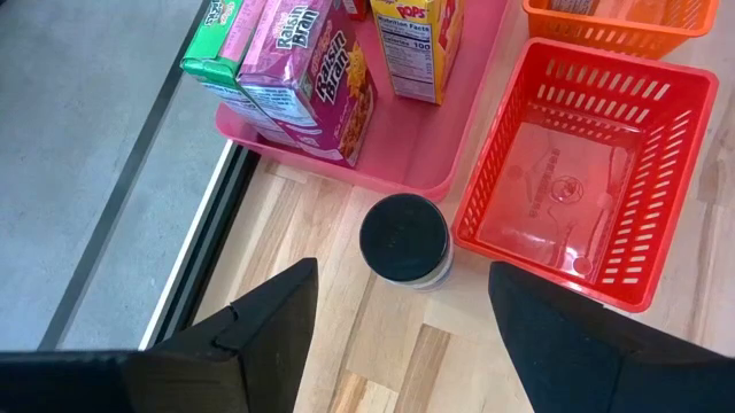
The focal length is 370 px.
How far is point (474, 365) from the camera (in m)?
0.26
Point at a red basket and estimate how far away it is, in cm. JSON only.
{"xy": [627, 287], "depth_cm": 21.6}
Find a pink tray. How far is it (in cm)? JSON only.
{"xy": [396, 142], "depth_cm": 31.6}
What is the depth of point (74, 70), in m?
1.63
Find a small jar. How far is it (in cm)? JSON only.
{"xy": [405, 240], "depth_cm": 18.2}
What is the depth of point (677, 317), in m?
0.24
